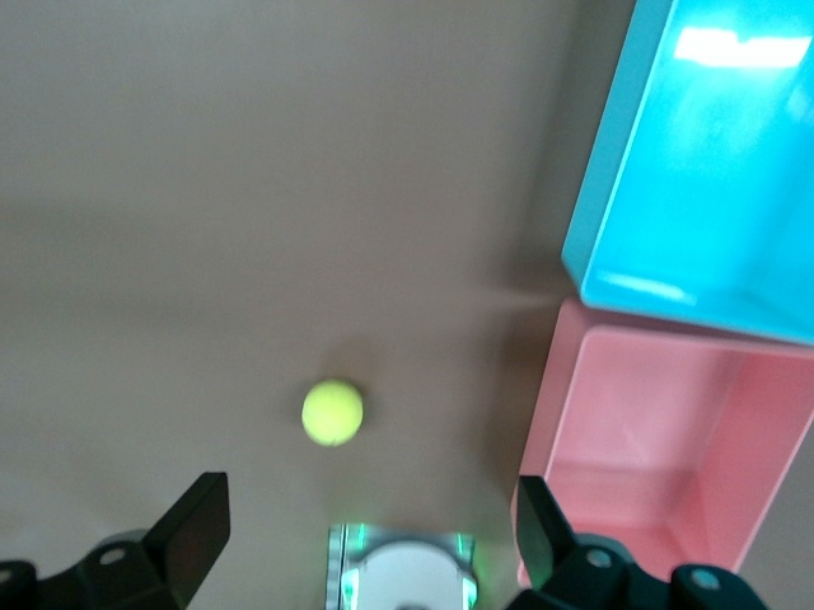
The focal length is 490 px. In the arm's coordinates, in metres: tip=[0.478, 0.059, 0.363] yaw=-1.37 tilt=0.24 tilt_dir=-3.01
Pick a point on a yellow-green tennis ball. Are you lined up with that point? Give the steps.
Yellow-green tennis ball: at (332, 407)
Where the gripper would land: (401, 239)
Error right in the picture ~ -0.076 m
Error up in the picture ~ -0.174 m
Picture right, in the arm's axes = (cos(yaw), sin(yaw)) = (cos(-1.37), sin(-1.37)) = (0.199, -0.980)
Picture up, in the arm's axes = (-sin(yaw), cos(yaw)) = (0.980, 0.199)
Move = error right * picture right + error up * picture up = -0.076 * (0.199, -0.980) + (-0.174) * (0.980, 0.199) = (-0.186, 0.040) m
Goal = tip + move = (0.478, 0.059) + (-0.186, 0.040) = (0.292, 0.099) m
Length of the move = sqrt((-0.186)**2 + 0.040**2) = 0.190 m
Lined up (within 0.02 m)? 0.190 >= 0.02, so no
